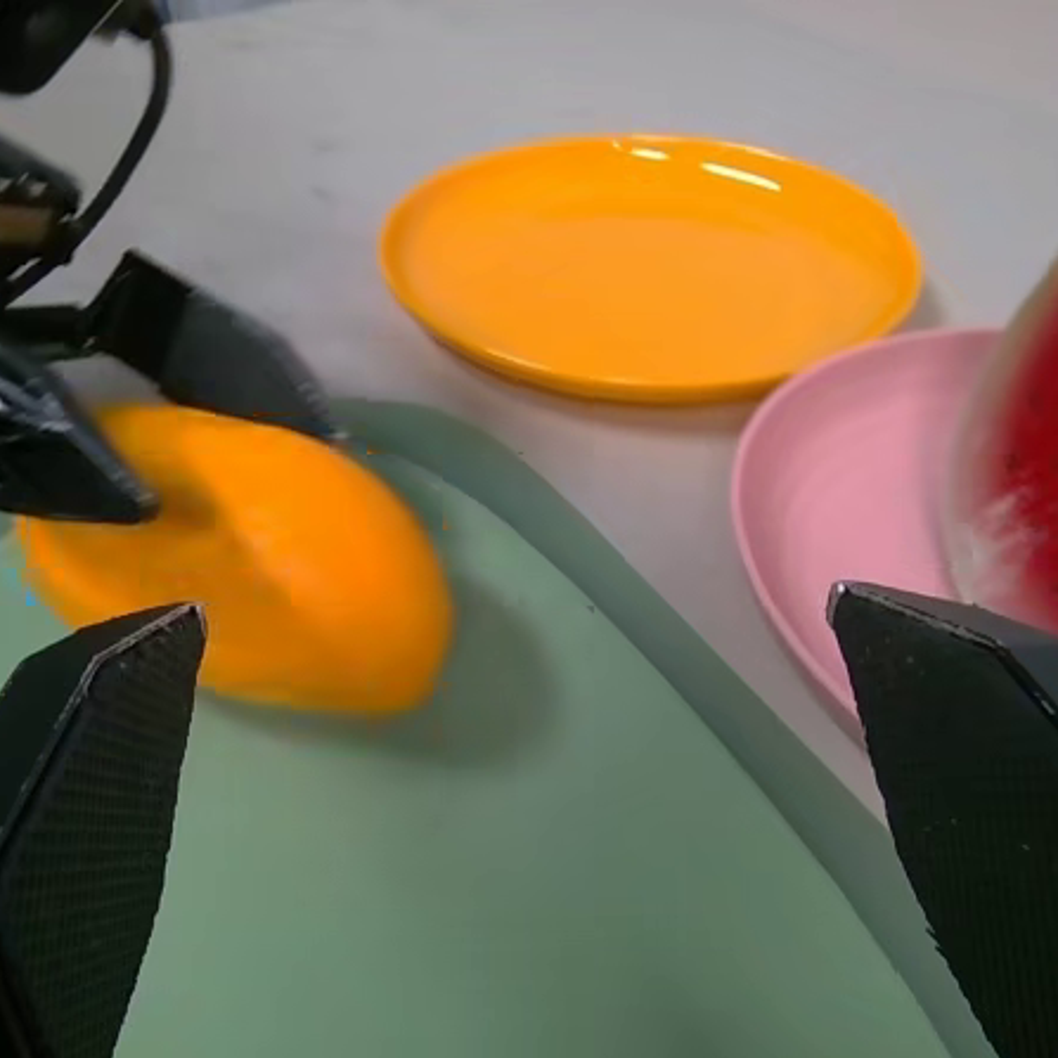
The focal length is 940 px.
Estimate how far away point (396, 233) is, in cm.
36.8
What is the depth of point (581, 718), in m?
0.209
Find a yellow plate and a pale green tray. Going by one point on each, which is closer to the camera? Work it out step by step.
Yellow plate: at (623, 271), depth ≈ 35.9 cm
Pale green tray: at (566, 900), depth ≈ 17.9 cm
Depths: 17.9 < 35.9
Closer to the camera: pale green tray
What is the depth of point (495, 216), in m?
0.391
